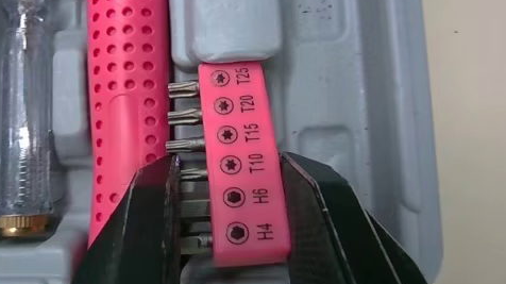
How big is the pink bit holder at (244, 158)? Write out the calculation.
Physical size ≈ 4.8 cm
Edge pixels: (236, 61), (253, 265)
Apparent size = √((253 − 236)² + (265 − 61)²) = 205 px
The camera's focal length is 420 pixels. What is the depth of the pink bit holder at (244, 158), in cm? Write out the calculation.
Depth = focal length × physical size / apparent size = 420 × 4.8 / 205 = 9.8 cm
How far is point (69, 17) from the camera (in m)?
0.119
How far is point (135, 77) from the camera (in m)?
0.104
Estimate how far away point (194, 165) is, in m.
0.105
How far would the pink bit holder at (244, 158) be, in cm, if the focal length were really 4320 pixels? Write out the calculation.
Depth = focal length × physical size / apparent size = 4320 × 4.8 / 205 = 101.2 cm
